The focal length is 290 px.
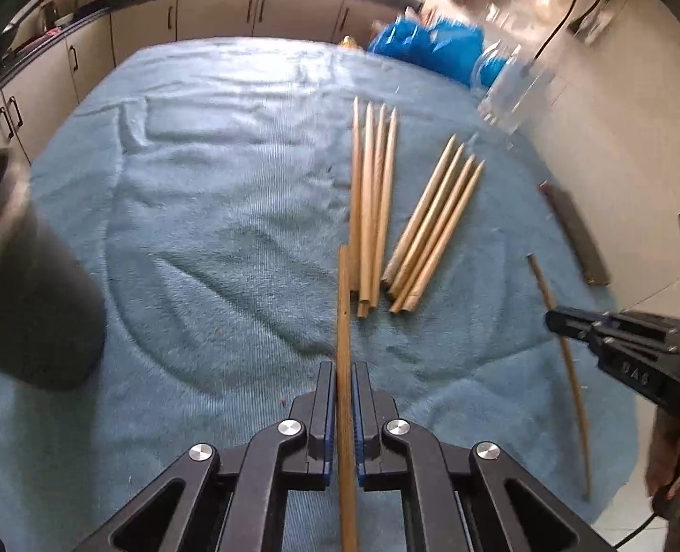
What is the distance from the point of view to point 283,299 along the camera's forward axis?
0.153 m

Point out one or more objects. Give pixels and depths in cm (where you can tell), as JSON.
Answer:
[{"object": "blue towel", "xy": [196, 263], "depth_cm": 14.9}, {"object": "black cup", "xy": [22, 282]}]

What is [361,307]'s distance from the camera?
0.525 ft

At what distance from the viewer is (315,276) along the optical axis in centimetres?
16.5

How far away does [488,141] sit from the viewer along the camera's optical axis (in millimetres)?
335

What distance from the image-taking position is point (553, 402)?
165 millimetres

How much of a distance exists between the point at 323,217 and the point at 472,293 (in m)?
0.117

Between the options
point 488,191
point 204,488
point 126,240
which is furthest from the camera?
point 488,191

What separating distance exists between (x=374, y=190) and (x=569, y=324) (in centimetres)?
18.3

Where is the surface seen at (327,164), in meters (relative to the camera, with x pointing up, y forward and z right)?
(0.088, 0.215, -0.010)

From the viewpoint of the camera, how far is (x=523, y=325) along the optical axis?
0.632 feet

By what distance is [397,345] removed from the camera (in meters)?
0.158

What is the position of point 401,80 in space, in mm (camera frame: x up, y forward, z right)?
(301, 360, 92)

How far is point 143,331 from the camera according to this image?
0.402ft

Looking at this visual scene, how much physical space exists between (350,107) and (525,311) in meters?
0.261

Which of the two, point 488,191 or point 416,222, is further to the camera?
point 488,191

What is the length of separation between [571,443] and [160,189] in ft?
1.230

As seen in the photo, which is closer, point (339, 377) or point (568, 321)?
point (339, 377)
